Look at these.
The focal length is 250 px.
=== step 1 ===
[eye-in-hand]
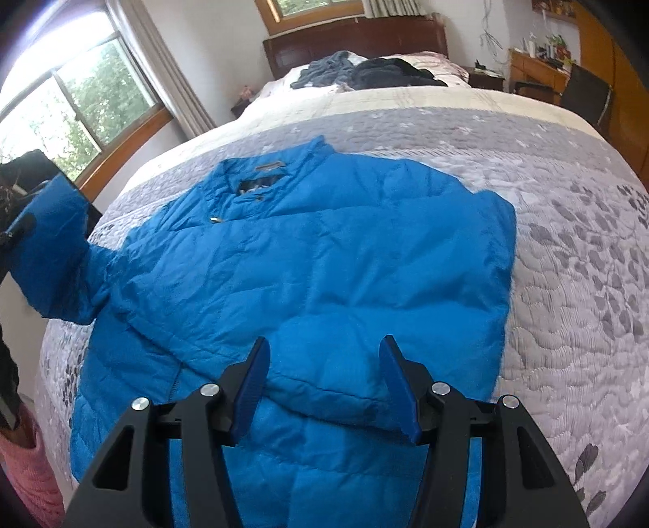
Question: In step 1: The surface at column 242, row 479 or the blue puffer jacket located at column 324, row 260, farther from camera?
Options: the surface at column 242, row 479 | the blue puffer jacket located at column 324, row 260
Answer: the blue puffer jacket located at column 324, row 260

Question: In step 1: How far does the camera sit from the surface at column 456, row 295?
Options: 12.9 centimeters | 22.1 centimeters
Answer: 12.9 centimeters

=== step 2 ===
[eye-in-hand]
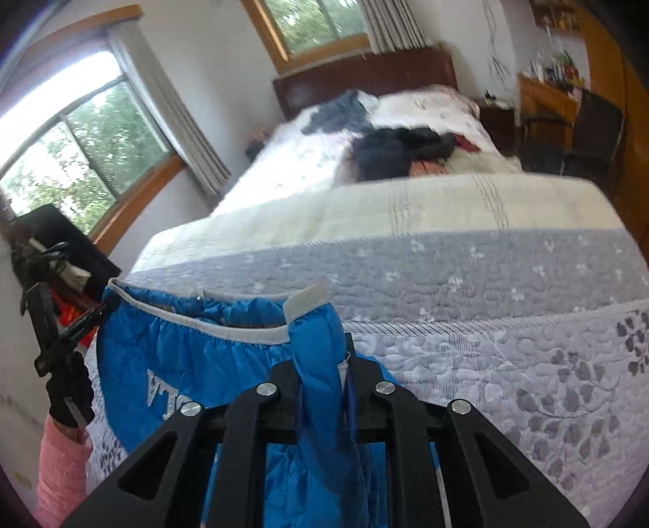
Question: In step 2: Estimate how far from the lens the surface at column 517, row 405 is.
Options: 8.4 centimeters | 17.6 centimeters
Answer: 17.6 centimeters

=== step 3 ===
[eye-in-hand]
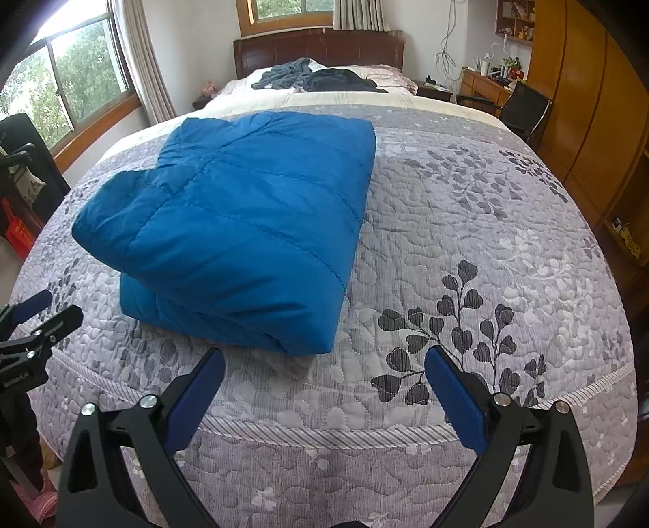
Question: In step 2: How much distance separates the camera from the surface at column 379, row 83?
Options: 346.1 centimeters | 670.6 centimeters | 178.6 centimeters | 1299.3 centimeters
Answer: 178.6 centimeters

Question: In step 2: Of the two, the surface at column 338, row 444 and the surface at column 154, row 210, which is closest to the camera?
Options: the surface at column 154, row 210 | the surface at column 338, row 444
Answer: the surface at column 338, row 444

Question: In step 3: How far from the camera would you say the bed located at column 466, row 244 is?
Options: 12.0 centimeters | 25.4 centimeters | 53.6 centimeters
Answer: 25.4 centimeters

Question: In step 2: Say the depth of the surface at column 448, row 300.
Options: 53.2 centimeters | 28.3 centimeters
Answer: 28.3 centimeters

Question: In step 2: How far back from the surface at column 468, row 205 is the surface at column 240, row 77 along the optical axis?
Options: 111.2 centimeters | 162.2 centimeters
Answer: 162.2 centimeters

